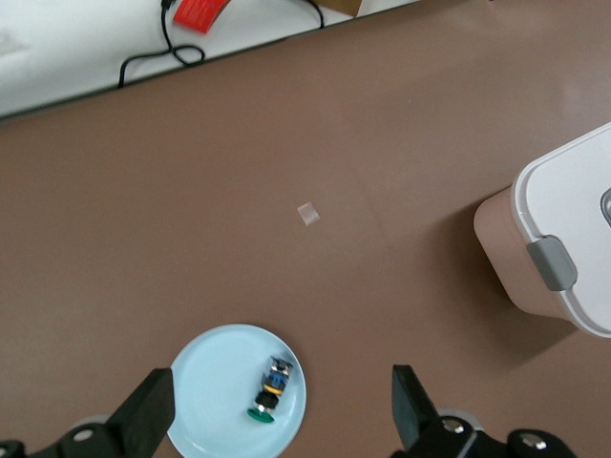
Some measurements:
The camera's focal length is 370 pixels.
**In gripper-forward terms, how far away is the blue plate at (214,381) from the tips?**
31.5 cm

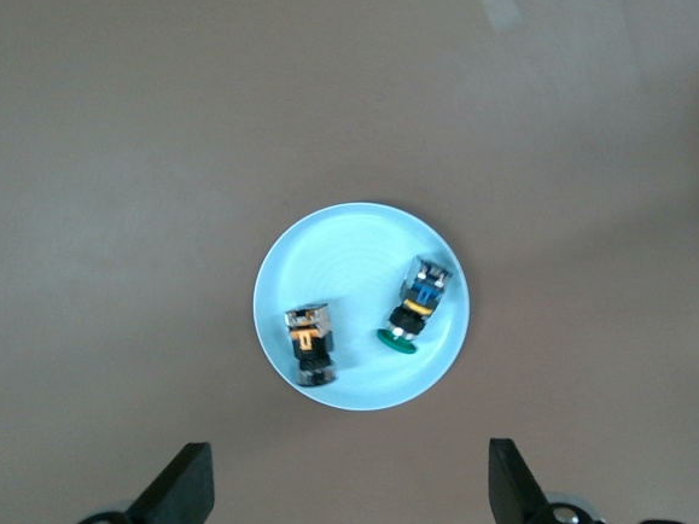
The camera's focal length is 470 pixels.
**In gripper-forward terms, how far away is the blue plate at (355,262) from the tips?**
24.9 cm

